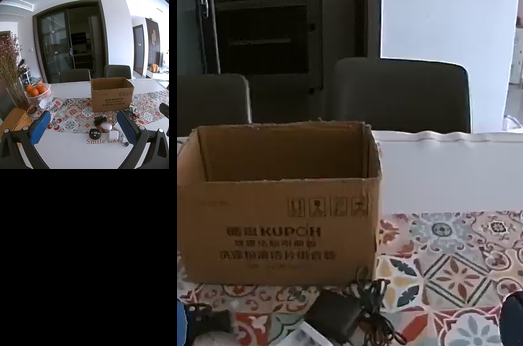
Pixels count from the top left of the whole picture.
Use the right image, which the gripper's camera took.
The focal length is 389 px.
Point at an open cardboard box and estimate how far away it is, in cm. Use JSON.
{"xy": [273, 211], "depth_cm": 38.8}
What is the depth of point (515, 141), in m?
0.801
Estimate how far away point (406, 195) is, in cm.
62.6
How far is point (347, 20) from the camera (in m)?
1.663
